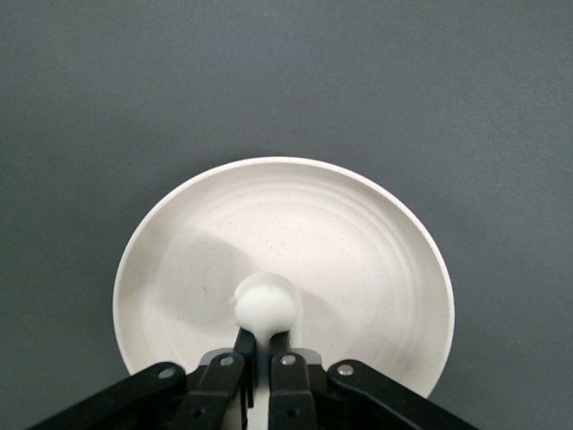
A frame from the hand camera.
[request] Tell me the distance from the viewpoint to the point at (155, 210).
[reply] Looks like 19.2 cm.
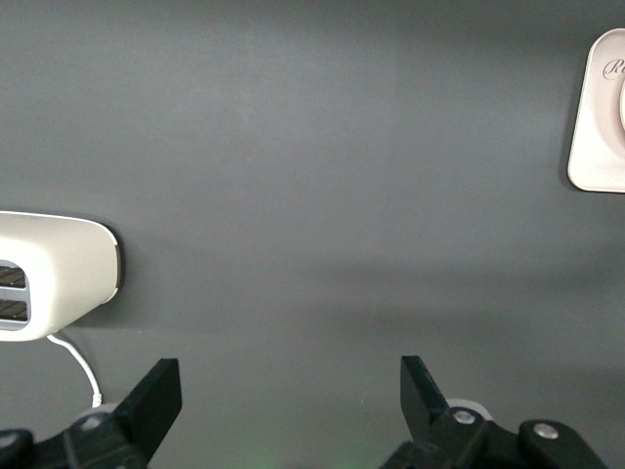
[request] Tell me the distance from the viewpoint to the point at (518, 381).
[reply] Looks like 62.9 cm.
